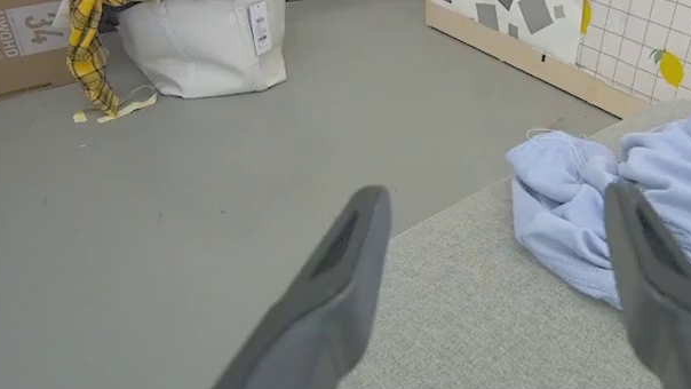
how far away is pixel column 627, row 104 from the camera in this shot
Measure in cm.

about 112.6 cm

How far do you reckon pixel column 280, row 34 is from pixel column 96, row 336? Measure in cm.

about 78.3 cm

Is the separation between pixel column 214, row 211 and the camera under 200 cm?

yes

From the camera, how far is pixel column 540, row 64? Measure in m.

about 1.312 m

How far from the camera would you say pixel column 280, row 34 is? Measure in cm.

about 136.2 cm

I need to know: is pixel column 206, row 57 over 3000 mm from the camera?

no

